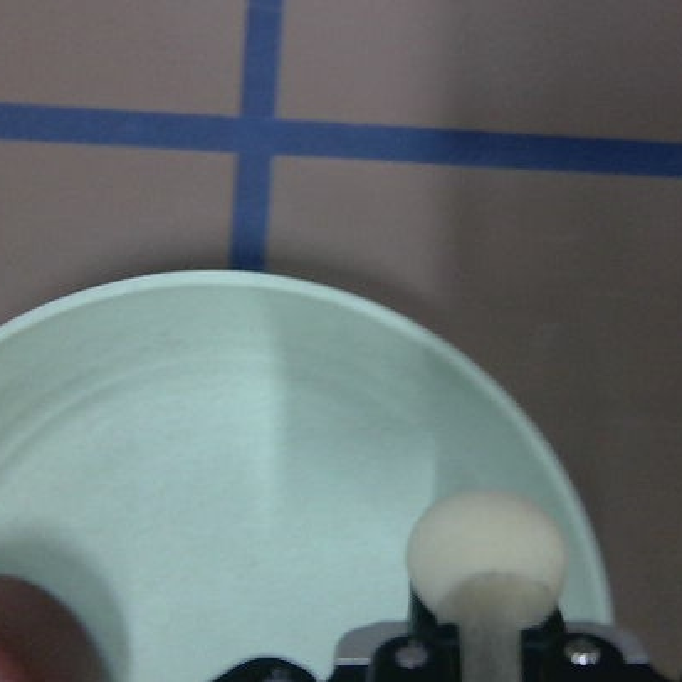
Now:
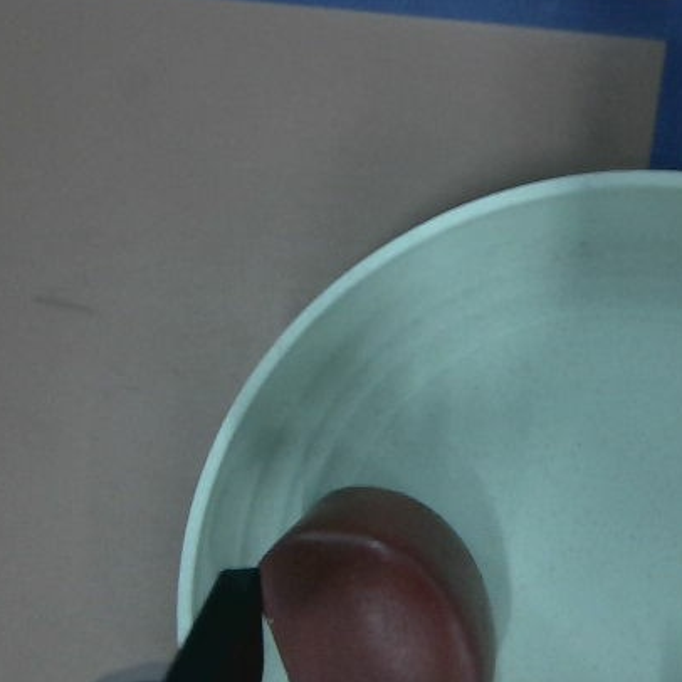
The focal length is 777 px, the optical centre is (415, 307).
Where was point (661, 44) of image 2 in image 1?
[232, 155]
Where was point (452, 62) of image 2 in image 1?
[48, 178]
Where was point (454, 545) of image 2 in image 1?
[62, 619]
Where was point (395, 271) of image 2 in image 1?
out of view
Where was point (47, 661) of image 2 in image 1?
out of view
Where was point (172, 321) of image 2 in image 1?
out of view
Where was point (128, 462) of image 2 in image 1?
out of view
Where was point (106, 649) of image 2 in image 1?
out of view
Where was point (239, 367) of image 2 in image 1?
out of view
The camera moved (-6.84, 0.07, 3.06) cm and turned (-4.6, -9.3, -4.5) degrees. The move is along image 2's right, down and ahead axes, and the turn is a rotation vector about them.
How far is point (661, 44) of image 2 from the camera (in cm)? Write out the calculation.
Same point in image 1: (232, 155)
Lens distortion: small
Corrected for the turn = (232, 155) rotated by (4.6, 9.3, 4.5) degrees = (374, 84)
Disparity in x = 374 - 661 = -287 px
Pixels from centre = 374 - 415 = -41 px
Depth = (focal length × move right - pixels from centre × move ahead) / disparity = (777 × (-6.84) - (-41) × 3.06) / (-287) = (-5314.68 - (-125.46)) / (-287) = -5189.22 / (-287) = 18.1 cm
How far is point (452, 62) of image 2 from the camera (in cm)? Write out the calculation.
Same point in image 1: (48, 178)
Lens distortion: small
Corrected for the turn = (48, 178) rotated by (4.6, 9.3, 4.5) degrees = (200, 100)
Disparity in x = 200 - 452 = -252 px
Pixels from centre = 200 - 415 = -215 px
Depth = (focal length × move right - pixels from centre × move ahead) / disparity = (777 × (-6.84) - (-215) × 3.06) / (-252) = (-5314.68 - (-657.9)) / (-252) = -4656.78 / (-252) = 18.5 cm
